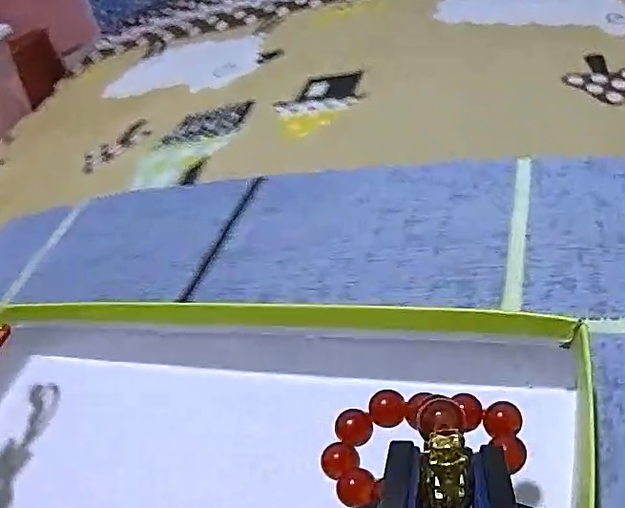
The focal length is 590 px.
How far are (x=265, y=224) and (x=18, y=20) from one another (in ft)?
4.878

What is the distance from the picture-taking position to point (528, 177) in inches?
11.03

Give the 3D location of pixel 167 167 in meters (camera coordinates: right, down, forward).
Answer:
(-0.148, -0.088, 0.579)

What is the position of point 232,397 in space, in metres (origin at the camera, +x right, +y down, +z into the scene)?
(-0.032, 0.055, 0.224)

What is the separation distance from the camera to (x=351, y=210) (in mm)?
301

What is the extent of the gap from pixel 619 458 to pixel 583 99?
1.381 feet

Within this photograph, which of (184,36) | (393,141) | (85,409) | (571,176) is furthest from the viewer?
(184,36)

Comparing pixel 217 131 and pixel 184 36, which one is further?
pixel 184 36

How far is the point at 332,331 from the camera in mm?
203

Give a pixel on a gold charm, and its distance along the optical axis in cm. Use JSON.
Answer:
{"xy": [446, 487], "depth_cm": 10.8}

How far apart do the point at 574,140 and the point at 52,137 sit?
72.9 centimetres

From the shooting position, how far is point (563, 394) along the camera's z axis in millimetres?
176

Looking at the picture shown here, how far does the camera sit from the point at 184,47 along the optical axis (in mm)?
1006

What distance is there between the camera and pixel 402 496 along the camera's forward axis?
0.299 feet

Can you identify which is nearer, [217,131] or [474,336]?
[474,336]

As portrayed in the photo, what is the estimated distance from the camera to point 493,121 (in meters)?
0.491

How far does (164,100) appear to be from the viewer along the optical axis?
0.791 meters

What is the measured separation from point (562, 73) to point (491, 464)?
1.789ft
